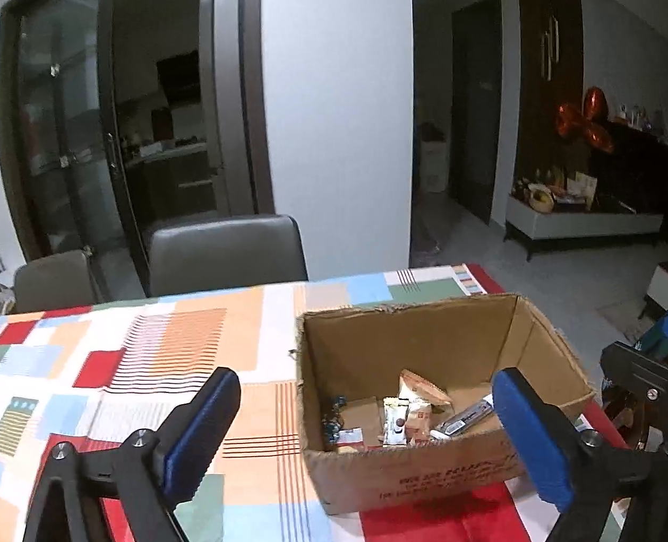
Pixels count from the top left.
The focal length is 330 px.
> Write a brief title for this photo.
Cardboard Box on a Colourful Dining Table
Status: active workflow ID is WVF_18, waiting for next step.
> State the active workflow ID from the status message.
The active workflow ID is WVF_18.
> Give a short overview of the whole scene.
An open cardboard box holding a few small packaged items sits on a table with a colourful cloth, with dark gripper fingers with blue pads in the foreground. Behind the table are dark chairs, a glass sliding door and a pale wall. To the right, a low cabinet and shiny orange-red balloons can be seen in another part of the room.
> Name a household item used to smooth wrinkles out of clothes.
An iron
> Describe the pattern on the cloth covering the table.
Colourful patchwork of rectangles and stripes
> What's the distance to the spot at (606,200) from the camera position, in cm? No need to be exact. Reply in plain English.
210 centimeters, roughly.
